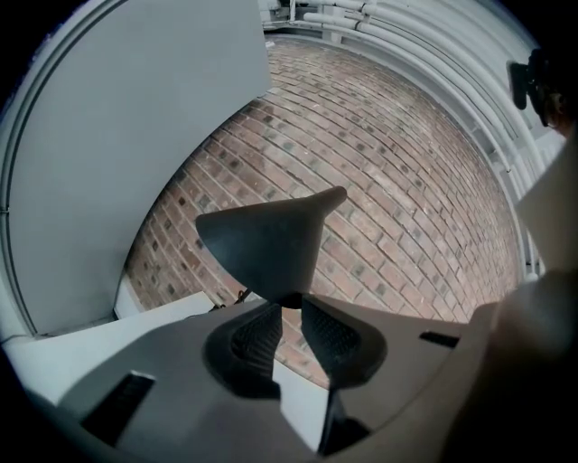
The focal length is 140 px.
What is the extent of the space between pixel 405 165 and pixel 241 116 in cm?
69.6

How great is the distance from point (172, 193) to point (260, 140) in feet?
1.331

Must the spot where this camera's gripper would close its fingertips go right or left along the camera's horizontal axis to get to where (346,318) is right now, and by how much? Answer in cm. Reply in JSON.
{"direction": "right", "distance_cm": 2.2}

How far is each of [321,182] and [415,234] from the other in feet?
1.232

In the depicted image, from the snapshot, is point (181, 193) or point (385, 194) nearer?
point (385, 194)

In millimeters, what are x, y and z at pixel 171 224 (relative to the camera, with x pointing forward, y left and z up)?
(425, 452, 24)

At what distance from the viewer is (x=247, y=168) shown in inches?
17.00

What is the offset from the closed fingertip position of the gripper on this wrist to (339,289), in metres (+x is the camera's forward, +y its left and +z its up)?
(0.262, -0.139, -0.121)

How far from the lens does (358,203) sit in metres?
0.397

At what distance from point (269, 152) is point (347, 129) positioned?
31.3cm

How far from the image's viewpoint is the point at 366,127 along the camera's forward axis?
1.400ft

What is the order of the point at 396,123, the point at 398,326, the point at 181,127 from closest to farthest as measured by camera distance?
the point at 398,326
the point at 181,127
the point at 396,123

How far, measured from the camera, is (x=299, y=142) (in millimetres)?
433

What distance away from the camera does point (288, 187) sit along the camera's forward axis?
0.415 metres

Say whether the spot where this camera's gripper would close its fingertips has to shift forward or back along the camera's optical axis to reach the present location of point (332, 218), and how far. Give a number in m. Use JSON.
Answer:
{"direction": "forward", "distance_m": 0.287}

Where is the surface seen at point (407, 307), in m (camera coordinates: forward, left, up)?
(0.345, -0.408, -0.263)

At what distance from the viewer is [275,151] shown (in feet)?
1.424

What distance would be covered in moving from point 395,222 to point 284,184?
1.262 ft

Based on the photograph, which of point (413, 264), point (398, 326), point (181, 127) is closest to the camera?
point (398, 326)

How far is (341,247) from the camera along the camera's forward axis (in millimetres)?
386

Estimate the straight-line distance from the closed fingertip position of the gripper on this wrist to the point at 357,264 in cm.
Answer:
33.3

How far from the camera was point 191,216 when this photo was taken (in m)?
0.423

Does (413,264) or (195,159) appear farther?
(195,159)

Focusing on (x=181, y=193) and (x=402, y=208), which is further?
(x=181, y=193)

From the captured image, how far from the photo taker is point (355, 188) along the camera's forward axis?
1.321 feet

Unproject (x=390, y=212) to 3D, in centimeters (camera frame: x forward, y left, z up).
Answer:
(38.6, -33.3, 6.2)

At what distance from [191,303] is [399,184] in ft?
2.608
